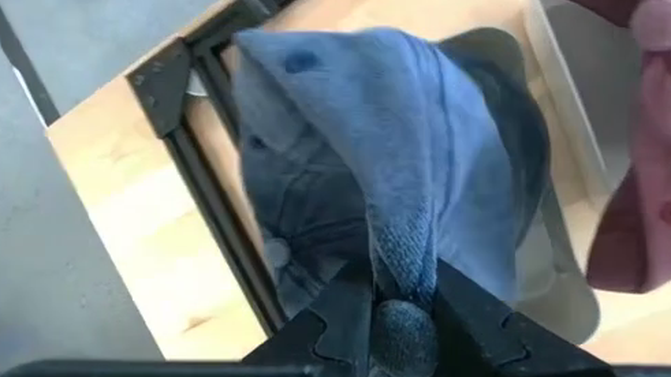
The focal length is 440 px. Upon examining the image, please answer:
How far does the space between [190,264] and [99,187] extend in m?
0.116

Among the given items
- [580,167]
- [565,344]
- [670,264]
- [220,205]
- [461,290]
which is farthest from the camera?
[220,205]

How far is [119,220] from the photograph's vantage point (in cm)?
42.0

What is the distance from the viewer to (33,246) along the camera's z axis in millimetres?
1468

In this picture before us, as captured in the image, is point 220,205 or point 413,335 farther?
point 220,205

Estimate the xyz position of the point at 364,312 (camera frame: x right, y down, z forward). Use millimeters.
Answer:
(5, 21, 74)

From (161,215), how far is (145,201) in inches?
0.80

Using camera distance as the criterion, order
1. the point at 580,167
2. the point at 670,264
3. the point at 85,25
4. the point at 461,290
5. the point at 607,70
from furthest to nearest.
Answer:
1. the point at 85,25
2. the point at 580,167
3. the point at 607,70
4. the point at 670,264
5. the point at 461,290

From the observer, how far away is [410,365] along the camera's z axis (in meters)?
0.084

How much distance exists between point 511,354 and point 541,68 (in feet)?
0.938

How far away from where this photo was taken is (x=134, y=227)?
416mm

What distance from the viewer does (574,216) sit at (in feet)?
1.004

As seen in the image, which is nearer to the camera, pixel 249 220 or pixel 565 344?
pixel 565 344

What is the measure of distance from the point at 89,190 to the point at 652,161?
17.34 inches

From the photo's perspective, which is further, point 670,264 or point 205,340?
point 205,340

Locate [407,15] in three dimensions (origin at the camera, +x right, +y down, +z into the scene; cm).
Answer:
(5.6, -13.2, 34.0)

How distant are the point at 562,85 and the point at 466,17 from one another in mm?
99

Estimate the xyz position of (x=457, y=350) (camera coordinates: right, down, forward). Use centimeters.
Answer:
(2.0, 2.7, 7.2)

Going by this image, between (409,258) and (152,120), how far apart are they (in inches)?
13.52

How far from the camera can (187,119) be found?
381 millimetres

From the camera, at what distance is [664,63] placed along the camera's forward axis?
5.67 inches

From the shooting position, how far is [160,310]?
417 millimetres

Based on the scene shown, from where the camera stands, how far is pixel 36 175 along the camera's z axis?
4.739ft
